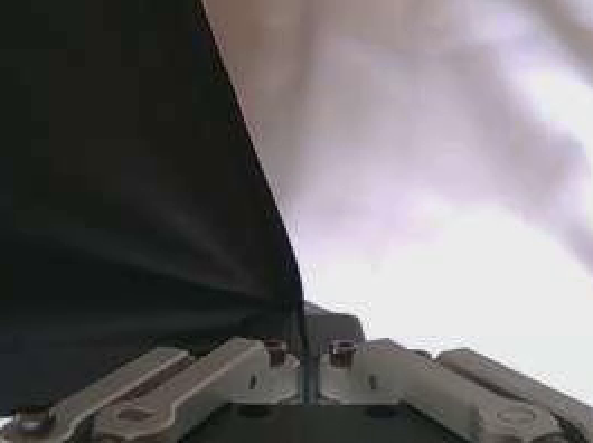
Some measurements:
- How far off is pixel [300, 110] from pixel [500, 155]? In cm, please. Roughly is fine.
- Around 7 cm, point to point.
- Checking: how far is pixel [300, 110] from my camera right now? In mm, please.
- Estimated at 303 mm.
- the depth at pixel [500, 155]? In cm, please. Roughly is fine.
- 31 cm from the camera.
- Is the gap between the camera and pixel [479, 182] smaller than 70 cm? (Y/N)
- Y
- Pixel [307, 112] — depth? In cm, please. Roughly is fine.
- About 30 cm.
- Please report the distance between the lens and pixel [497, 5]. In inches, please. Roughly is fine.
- Depth: 12 in.
